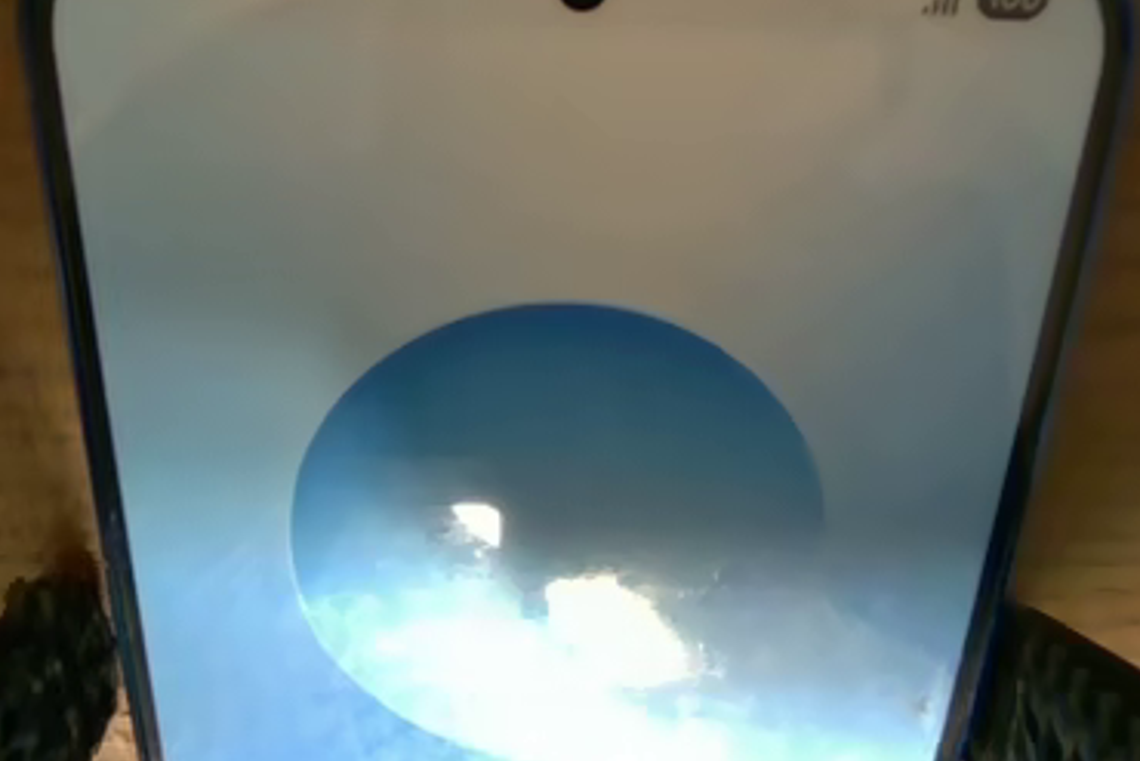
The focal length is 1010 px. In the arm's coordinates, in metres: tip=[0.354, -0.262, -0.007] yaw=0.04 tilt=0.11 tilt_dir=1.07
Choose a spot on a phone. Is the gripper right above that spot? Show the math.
Phone: at (586, 312)
Where the gripper would land: (520, 667)
Gap right in the image ~ 0.005 m
Gap up in the image ~ 0.039 m
Image right, in the arm's axes = (cos(yaw), sin(yaw)) = (cos(0.04), sin(0.04)) = (0.999, 0.040)
Image up, in the arm's axes = (-sin(yaw), cos(yaw)) = (-0.040, 0.999)
Move = gap right * image right + gap up * image up = 0.005 * (0.999, 0.040) + 0.039 * (-0.040, 0.999) = (0.003, 0.039) m
Goal = tip + move = (0.354, -0.262) + (0.003, 0.039) = (0.357, -0.223) m
Distance to move = sqrt(0.003**2 + 0.039**2) = 0.039 m
Lined up (within 0.02 m)? 0.039 >= 0.02, so no
